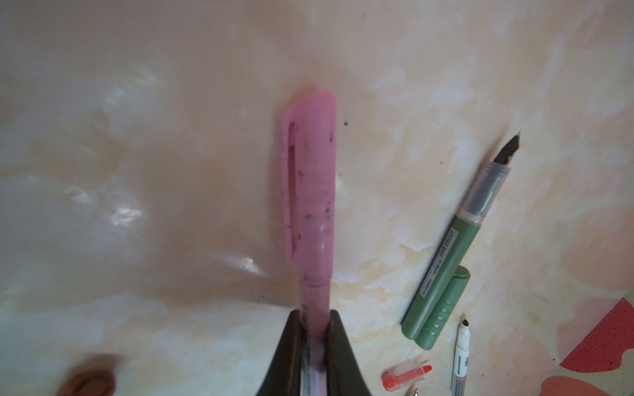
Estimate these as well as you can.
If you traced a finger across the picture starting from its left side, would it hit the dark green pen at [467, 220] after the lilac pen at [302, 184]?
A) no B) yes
B
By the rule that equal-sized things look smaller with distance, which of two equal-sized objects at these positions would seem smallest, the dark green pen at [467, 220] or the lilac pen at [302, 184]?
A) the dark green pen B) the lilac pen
A
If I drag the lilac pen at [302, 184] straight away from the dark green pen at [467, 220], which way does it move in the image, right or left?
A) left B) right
A
